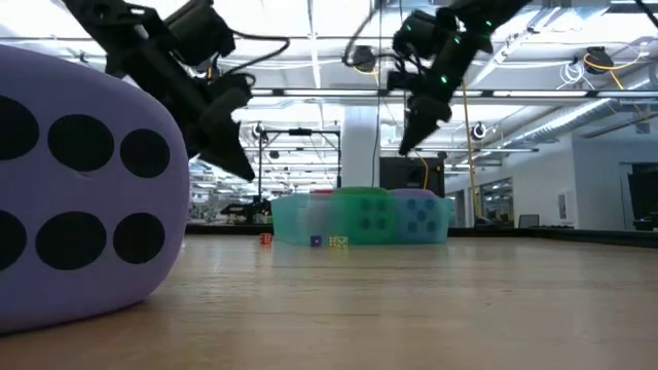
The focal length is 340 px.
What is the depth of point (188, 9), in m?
0.419
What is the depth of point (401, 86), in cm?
53.7
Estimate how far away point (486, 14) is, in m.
0.488
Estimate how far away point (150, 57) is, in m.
0.397
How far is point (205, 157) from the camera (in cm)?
45.0
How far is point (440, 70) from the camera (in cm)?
51.9
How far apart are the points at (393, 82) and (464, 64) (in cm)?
11.0
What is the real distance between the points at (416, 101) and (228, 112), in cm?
25.9
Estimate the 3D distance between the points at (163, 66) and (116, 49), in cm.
7.4
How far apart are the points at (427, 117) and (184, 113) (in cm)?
34.6
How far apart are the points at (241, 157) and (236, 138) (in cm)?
2.6
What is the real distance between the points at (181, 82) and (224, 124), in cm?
7.1
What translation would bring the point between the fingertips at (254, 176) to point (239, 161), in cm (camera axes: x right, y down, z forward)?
-1.6, -1.9, -1.9
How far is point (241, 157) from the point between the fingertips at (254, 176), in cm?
3.3
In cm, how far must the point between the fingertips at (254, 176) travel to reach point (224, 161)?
4.6
